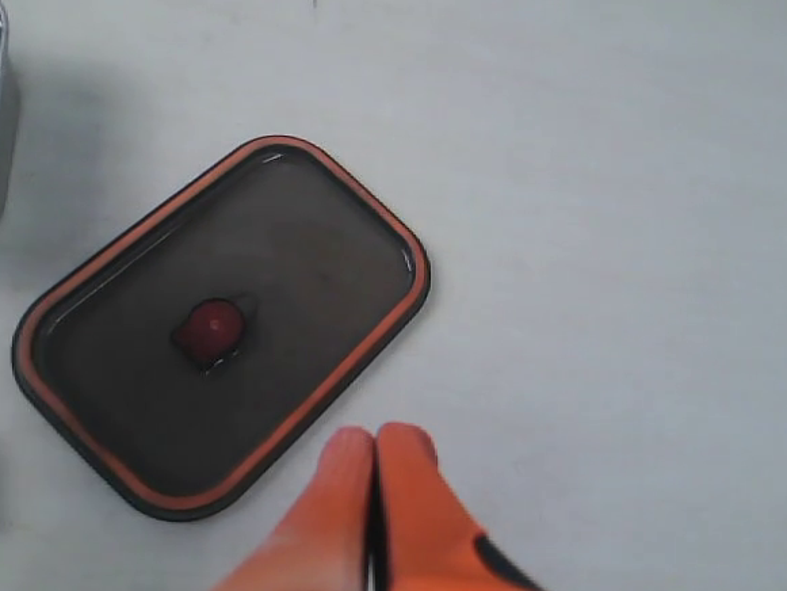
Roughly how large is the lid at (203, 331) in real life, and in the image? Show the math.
Real size ≈ 21.4 cm
Edges: (81, 454), (355, 180)
Size in the image = √((355 − 81)² + (454 − 180)²) = 387 px
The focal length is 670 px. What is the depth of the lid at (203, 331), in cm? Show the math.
Distance from the camera = focal length × real size ÷ size in the image = 670 × 21.4 ÷ 387 = 37.0 cm
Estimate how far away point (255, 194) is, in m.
0.41
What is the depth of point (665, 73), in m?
0.51
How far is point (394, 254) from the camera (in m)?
0.41
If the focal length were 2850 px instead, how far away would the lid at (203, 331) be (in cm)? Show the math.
Distance from the camera = focal length × real size ÷ size in the image = 2850 × 21.4 ÷ 387 = 157.6 cm
